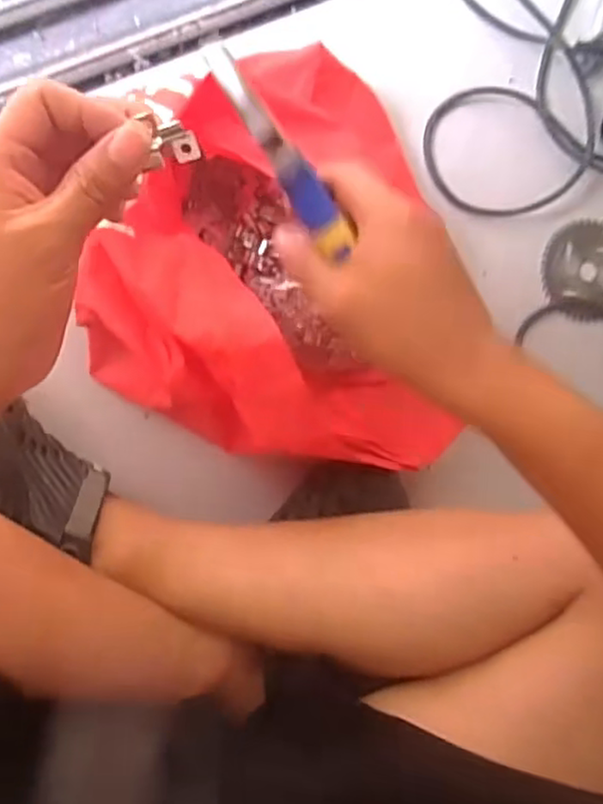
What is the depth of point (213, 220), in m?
0.48
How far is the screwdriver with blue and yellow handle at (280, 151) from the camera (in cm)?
33.7
